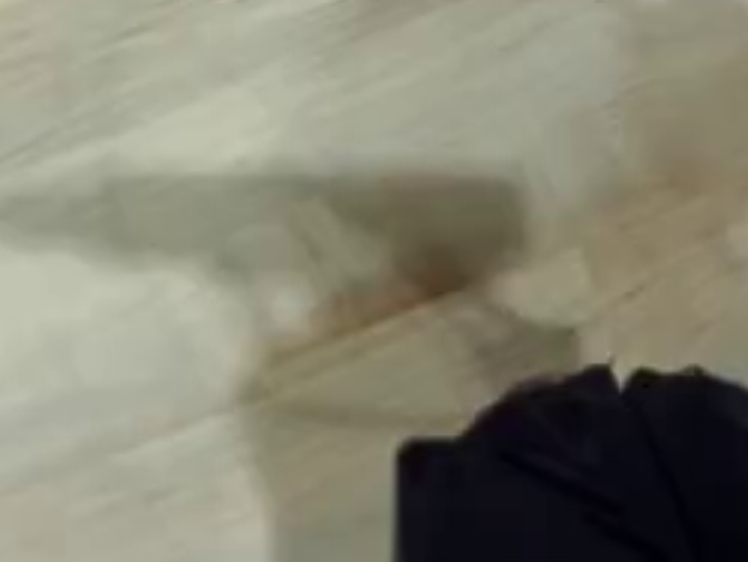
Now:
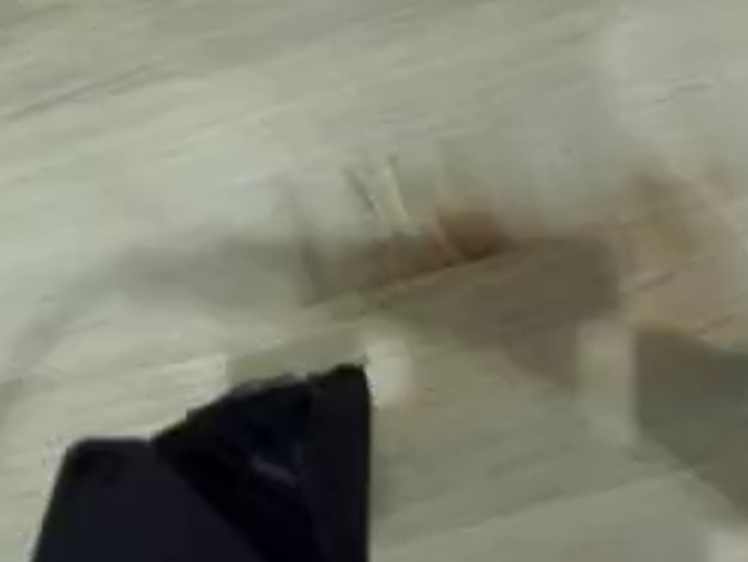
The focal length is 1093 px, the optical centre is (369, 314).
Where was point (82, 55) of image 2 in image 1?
out of view
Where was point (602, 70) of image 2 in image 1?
[544, 78]
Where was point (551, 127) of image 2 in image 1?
[498, 145]
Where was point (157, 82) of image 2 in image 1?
[66, 147]
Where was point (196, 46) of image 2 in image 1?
[104, 102]
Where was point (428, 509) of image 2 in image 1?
out of view
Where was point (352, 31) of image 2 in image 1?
[274, 66]
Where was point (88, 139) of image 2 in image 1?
out of view
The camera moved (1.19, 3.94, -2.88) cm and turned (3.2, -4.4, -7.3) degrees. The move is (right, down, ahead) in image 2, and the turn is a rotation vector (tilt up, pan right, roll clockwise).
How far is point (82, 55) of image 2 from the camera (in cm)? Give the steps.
Same point in image 1: out of view, so can't triangulate
Estimated depth ≈ 39.5 cm
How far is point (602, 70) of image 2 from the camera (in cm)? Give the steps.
Same point in image 1: (544, 78)
Lens distortion: small
With the camera's turn undone = (544, 78) rotated by (-3.2, 4.4, 7.3) degrees = (654, 167)
Parallax in y = 167 − 70 = 97 px
Pixels from centre = 167 − 314 = -147 px
Depth = (focal length × move down − pixels from centre × move ahead) ÷ parallax = (1093 × 3.94 − (-147) × (-2.88)) ÷ 97 = (4306.42 − 423.36) ÷ 97 = 3883.06 ÷ 97 = 40.0 cm
